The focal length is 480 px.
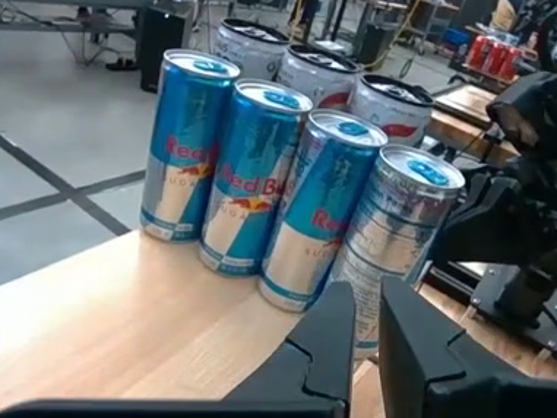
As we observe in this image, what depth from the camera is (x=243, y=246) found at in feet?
1.099

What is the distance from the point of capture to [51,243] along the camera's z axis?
1.805 metres

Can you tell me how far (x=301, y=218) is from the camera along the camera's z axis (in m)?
0.299

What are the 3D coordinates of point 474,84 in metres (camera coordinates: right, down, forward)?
(0.898, -0.572, 2.119)

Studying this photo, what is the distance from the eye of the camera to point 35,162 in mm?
2240

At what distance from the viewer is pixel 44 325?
27.5cm

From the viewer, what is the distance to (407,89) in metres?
0.335

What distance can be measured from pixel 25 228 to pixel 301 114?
1.816m

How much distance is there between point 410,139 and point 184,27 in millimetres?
3244

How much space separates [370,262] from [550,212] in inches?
4.61

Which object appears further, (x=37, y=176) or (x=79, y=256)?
(x=37, y=176)

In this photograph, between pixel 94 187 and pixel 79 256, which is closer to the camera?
pixel 79 256

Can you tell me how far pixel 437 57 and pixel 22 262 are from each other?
5.361 metres

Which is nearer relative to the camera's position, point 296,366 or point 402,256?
point 296,366

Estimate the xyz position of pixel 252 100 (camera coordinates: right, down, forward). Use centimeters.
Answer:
(-1.5, -6.6, 29.2)

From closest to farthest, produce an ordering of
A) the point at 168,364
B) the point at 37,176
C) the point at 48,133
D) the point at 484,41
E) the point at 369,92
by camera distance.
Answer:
the point at 168,364 → the point at 369,92 → the point at 484,41 → the point at 37,176 → the point at 48,133

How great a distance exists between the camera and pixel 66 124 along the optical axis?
264.5 cm

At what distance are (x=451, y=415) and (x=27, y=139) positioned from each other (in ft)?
8.792

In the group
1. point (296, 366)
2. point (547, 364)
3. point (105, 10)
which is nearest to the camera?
point (296, 366)

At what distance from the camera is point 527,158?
31.4cm

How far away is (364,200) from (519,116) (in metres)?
0.119

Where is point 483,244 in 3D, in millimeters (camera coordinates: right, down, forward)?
(136, 24, 304)

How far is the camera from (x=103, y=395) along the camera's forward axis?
24.6 cm
